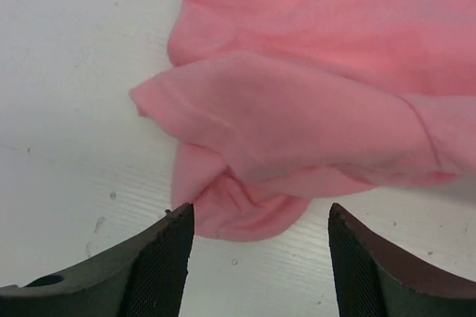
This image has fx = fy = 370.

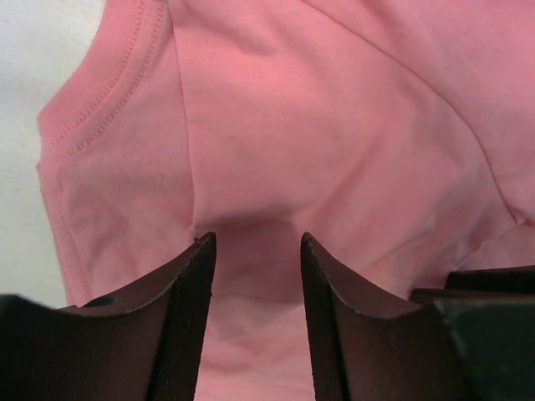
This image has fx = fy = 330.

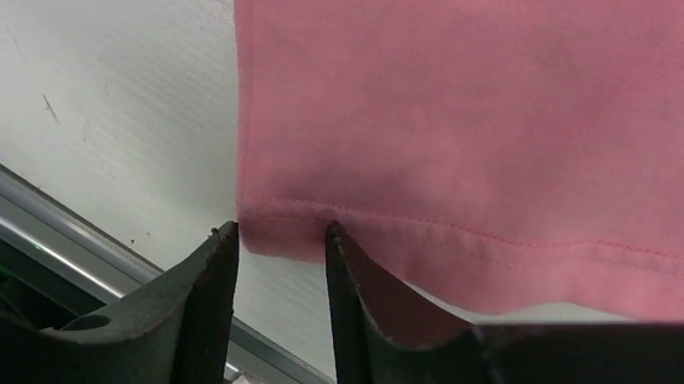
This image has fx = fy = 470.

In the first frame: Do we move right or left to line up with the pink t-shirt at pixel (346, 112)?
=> right
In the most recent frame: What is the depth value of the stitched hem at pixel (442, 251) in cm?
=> 13.7
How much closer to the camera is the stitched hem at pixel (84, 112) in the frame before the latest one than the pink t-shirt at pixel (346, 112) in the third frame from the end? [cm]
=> 5.1
